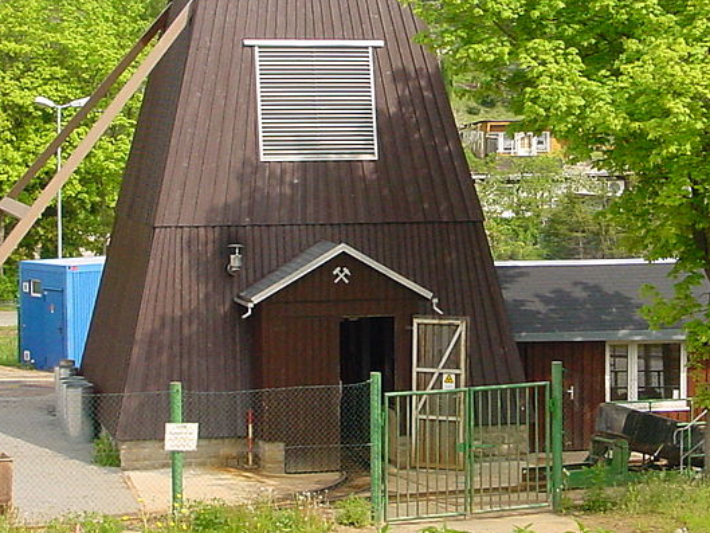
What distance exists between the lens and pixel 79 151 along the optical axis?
23170mm

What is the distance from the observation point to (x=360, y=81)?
24.2m

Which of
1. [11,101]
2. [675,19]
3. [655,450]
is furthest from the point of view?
[11,101]

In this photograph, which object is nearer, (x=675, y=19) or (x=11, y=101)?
(x=675, y=19)

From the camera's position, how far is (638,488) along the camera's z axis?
19.6m

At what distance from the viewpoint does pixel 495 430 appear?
70.0ft

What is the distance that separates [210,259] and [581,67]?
671cm

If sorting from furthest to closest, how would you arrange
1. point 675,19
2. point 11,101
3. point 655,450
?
point 11,101 → point 655,450 → point 675,19

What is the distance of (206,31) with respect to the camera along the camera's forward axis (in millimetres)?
24193

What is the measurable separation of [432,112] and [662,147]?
6.58m

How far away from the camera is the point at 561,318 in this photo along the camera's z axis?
2552 cm

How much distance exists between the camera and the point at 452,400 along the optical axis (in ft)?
68.5

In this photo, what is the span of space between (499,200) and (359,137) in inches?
991

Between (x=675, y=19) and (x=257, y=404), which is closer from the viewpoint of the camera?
(x=675, y=19)

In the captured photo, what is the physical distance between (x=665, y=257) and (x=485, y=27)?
3.69 meters

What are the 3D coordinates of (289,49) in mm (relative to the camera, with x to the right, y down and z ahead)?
(-974, -3234, 24111)

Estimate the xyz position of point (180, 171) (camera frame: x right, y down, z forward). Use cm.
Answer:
(-251, -138, 2352)

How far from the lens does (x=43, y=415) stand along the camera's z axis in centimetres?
2763

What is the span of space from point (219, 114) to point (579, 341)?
6.63m

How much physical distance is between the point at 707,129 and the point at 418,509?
5.67m

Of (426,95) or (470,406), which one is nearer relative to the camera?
(470,406)

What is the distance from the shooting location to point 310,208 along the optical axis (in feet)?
77.5

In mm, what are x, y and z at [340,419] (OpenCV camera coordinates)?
(-201, 2150, 23025)
